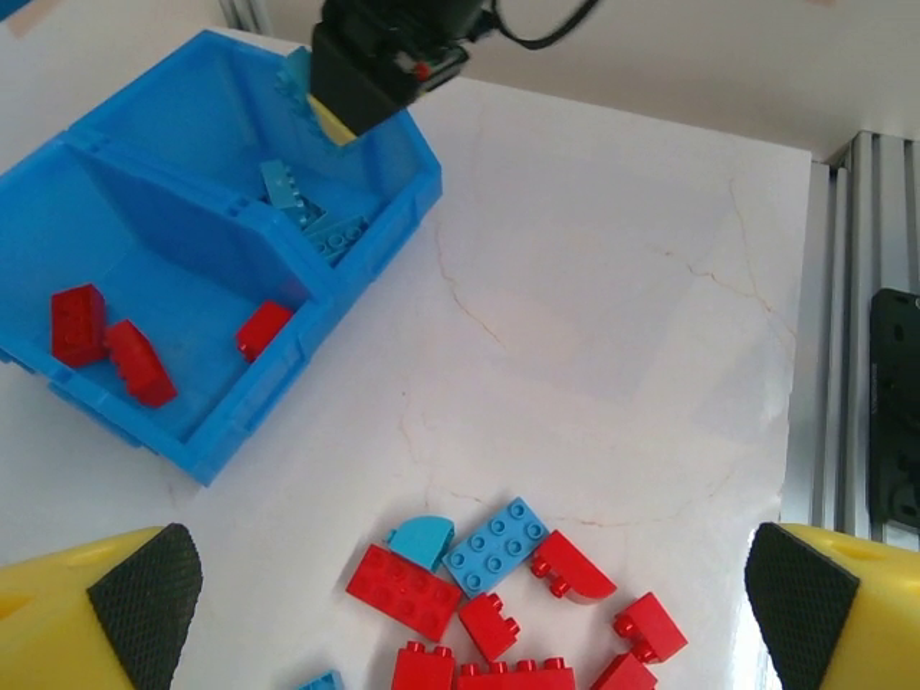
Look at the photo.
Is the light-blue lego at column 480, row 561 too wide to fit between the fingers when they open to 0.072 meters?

no

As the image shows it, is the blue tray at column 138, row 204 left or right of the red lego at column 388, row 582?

left

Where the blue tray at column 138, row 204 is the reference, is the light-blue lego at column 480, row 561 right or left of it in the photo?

right

